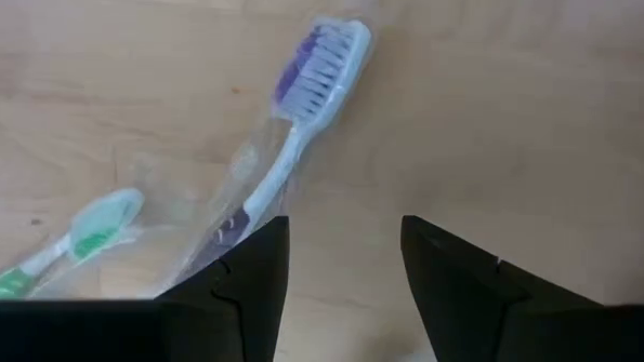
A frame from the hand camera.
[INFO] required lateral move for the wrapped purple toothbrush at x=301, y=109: left
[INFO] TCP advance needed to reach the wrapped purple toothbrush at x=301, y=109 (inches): 0.4
